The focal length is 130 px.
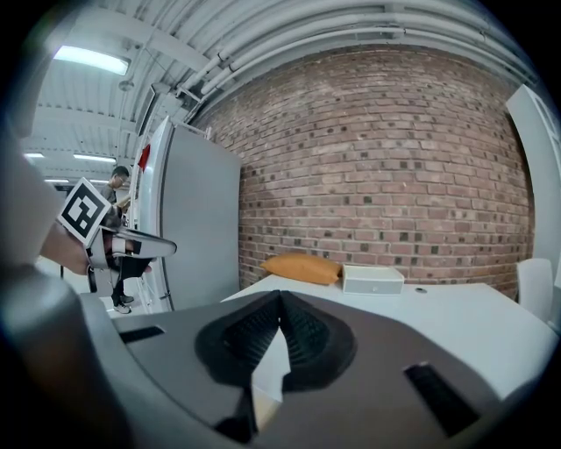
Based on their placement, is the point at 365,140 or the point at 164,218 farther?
the point at 365,140

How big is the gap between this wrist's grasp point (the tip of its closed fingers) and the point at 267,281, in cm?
55.5

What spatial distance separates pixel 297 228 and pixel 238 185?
513mm

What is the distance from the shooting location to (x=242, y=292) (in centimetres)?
49.7

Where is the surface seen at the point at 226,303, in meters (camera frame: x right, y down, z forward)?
(-0.038, 0.055, 0.080)

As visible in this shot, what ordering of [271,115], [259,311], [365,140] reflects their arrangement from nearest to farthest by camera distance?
1. [259,311]
2. [365,140]
3. [271,115]

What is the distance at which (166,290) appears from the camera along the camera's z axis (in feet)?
1.496

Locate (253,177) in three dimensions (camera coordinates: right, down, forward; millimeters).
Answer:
(-204, -343, 916)

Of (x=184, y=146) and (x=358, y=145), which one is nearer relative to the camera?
(x=184, y=146)

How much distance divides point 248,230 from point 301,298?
2.914 ft

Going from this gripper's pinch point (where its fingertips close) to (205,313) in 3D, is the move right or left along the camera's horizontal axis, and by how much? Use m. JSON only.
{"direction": "left", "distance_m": 0.038}

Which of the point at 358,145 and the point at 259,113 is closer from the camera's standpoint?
the point at 358,145

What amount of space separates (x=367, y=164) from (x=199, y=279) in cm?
108.1

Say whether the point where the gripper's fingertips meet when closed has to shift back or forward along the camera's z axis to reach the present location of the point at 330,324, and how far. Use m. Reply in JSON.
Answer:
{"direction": "back", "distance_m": 0.049}

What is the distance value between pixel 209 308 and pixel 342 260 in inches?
27.52

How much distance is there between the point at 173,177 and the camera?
0.491m

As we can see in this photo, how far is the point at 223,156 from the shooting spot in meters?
0.742

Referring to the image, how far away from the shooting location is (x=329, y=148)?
66.7 centimetres

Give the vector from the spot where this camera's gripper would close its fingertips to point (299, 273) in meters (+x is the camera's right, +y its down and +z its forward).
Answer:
(0.086, 0.168, 0.479)

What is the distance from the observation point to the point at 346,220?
0.640 meters

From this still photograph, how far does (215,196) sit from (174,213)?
0.258m

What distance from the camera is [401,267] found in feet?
1.665

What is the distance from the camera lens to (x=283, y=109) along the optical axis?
2.607 feet

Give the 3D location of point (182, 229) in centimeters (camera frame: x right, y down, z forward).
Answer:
(-47.7, 2.1, 55.1)

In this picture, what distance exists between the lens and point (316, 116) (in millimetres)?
687

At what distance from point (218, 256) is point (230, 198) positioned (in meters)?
0.377

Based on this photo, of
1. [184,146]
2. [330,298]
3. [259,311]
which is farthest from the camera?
[184,146]
